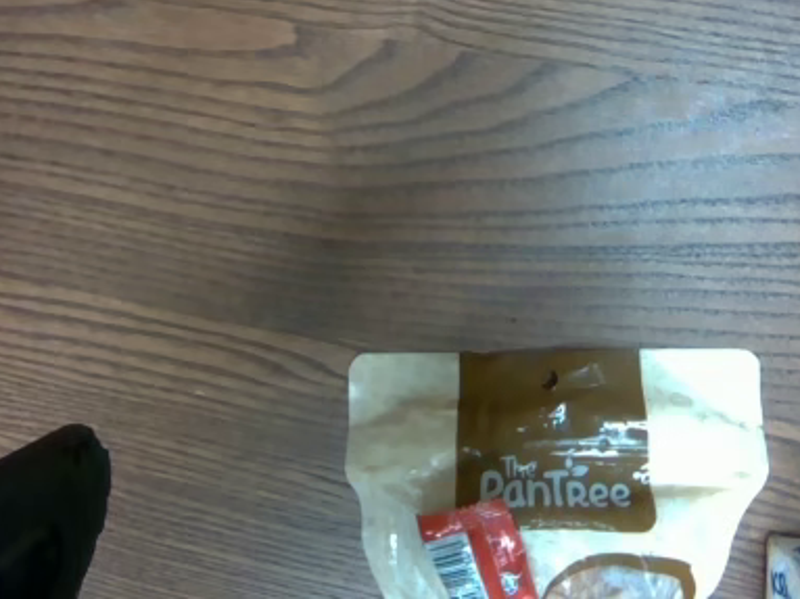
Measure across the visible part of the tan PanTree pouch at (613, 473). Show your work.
Physical span ≈ 15.5 cm
Edges: (347, 473), (765, 473)
Span in pixels = 765 - 347 = 418 px
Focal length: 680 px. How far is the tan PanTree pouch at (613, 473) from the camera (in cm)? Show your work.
Distance from the camera = focal length · physical span / span in pixels = 680 · 15.5 / 418 = 25.2 cm
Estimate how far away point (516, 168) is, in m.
0.260
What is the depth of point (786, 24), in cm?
24.6
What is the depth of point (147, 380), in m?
0.282
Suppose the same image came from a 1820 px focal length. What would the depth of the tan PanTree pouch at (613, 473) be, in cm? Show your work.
Distance from the camera = focal length · physical span / span in pixels = 1820 · 15.5 / 418 = 67.5 cm
